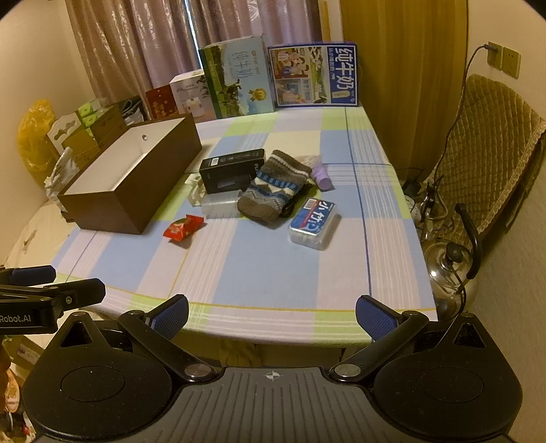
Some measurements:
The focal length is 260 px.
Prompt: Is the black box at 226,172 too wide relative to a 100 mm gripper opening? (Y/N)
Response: N

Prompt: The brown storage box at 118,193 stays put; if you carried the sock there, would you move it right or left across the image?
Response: left

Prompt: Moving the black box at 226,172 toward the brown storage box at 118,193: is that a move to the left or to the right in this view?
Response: left

